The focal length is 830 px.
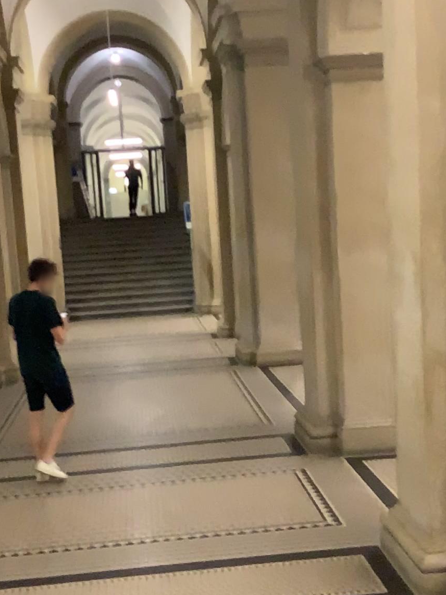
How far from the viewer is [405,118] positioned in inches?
171

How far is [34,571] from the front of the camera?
15.6ft

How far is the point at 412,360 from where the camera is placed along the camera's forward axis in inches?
175

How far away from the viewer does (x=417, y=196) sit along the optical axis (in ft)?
14.1

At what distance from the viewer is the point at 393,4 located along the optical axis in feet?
14.0

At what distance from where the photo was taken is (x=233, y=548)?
4914 millimetres

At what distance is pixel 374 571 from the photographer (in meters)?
4.54

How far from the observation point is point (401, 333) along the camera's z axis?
15.0ft

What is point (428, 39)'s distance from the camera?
413cm
